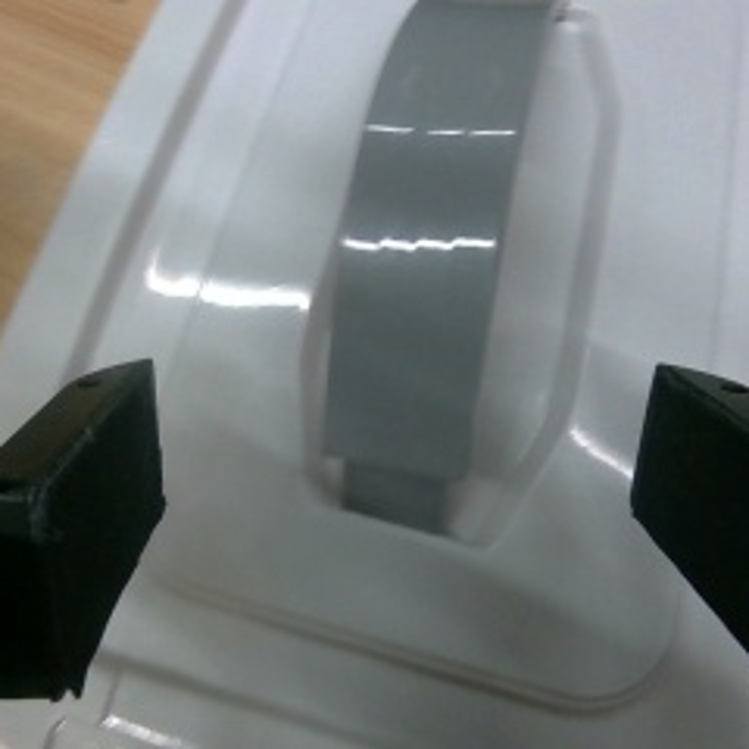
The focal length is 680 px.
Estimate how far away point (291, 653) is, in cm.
12.3
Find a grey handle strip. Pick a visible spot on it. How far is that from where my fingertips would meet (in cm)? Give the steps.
Where the fingertips would meet: at (383, 413), depth ≈ 11.2 cm
Grey handle strip: at (444, 132), depth ≈ 10.2 cm
Ahead = object depth − fingertip depth = 10.2 − 11.2 = -1.0 cm
Right of the fingertips ≈ 0.8 cm
Down from the fingertips ≈ -4.3 cm
Total distance = √(ahead² + right² + down²) = √((-1.0)² + 0.8² + (-4.3)²) = 4.5 cm
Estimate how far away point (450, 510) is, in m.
0.130
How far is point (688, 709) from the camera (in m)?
0.117
